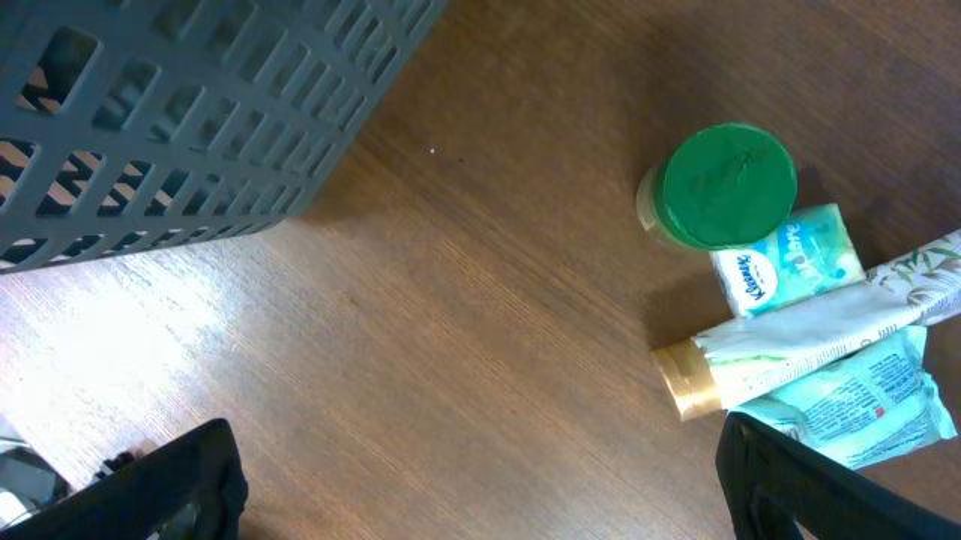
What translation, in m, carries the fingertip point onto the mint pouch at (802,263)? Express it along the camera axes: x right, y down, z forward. (0.197, -0.039, 0.201)
